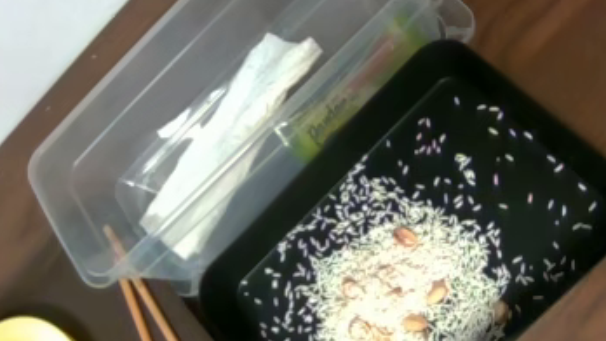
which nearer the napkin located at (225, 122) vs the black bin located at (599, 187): The black bin.
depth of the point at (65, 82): 60.5 centimetres.
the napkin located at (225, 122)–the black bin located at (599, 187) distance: 29.5 centimetres.
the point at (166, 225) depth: 39.3 centimetres.
